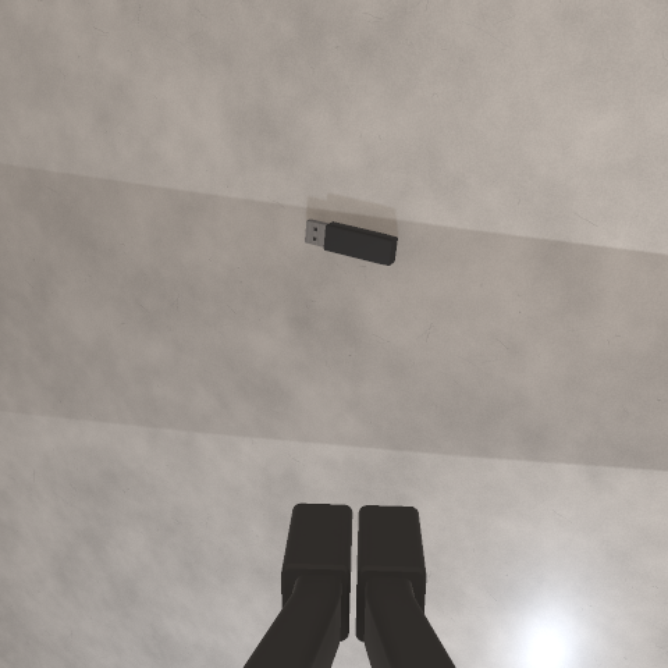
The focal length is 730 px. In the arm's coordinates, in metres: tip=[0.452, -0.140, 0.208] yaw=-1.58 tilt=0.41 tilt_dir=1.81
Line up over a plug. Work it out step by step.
Plug: pixel (352, 241)
Spot straight below the gripper: (571, 222)
Gap right in the picture ≈ -0.104 m
Gap up in the picture ≈ -0.021 m
Picture right, in the arm's axes = (cos(yaw), sin(yaw)) = (cos(-1.58), sin(-1.58)) = (-0.009, -1.000)
Picture up, in the arm's axes = (-sin(yaw), cos(yaw)) = (1.000, -0.009)
Move = gap right × picture right + gap up × picture up = -0.104 × (-0.009, -1.000) + (-0.021) × (1.000, -0.009) = (-0.020, 0.104) m
Target = tip + move = (0.452, -0.140) + (-0.020, 0.104) = (0.432, -0.036) m
Length of the move = √((-0.020)² + 0.104²) = 0.106 m
Already lined up (within 0.02 m)? 0.106 ≥ 0.02, so no
